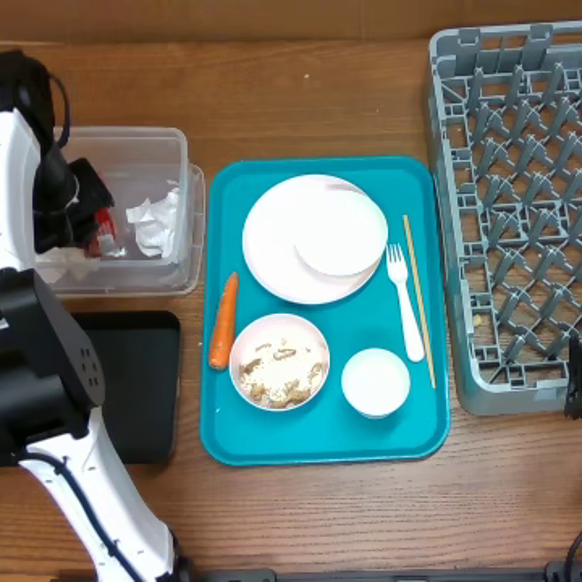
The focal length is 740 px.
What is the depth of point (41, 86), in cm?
72.0
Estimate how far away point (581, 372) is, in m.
0.709
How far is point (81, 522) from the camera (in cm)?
60.5
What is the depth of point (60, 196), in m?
0.733
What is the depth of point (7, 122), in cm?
58.6
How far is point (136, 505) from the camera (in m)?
0.658
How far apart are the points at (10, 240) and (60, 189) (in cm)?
21.7
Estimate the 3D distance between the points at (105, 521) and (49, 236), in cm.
31.3
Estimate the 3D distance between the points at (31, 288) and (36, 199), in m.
0.266
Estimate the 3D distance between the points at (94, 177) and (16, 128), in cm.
20.0
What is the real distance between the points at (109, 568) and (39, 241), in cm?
33.6
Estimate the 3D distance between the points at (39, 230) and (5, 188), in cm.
22.2
